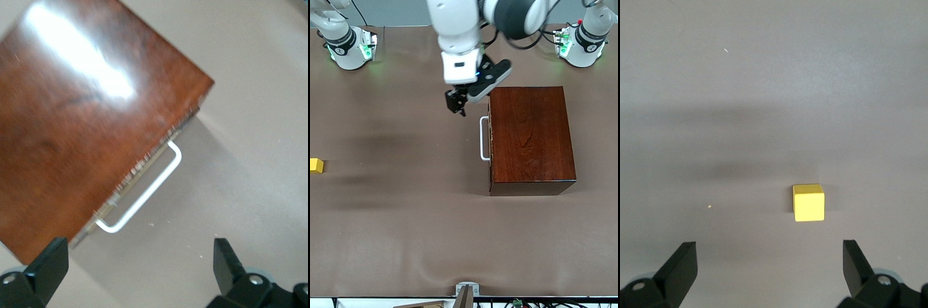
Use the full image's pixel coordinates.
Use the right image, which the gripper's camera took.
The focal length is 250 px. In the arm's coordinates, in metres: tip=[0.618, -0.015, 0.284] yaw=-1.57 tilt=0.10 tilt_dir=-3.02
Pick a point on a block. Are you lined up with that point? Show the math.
Block: at (809, 202)
Spot straight below the gripper: (776, 154)
Offset right in the image ≈ 0.053 m
Offset up in the image ≈ -0.073 m
Image right, in the arm's axes = (cos(yaw), sin(yaw)) = (cos(-1.57), sin(-1.57)) = (0.001, -1.000)
Image up, in the arm's axes = (-sin(yaw), cos(yaw)) = (1.000, 0.001)
Move = offset right × image right + offset up × image up = 0.053 × (0.001, -1.000) + (-0.073) × (1.000, 0.001) = (-0.073, -0.053) m
Target = tip + move = (0.618, -0.015) + (-0.073, -0.053) = (0.545, -0.068) m
Length of the move = √((-0.073)² + (-0.053)²) = 0.090 m
Lined up (within 0.02 m)? 0.090 ≥ 0.02, so no
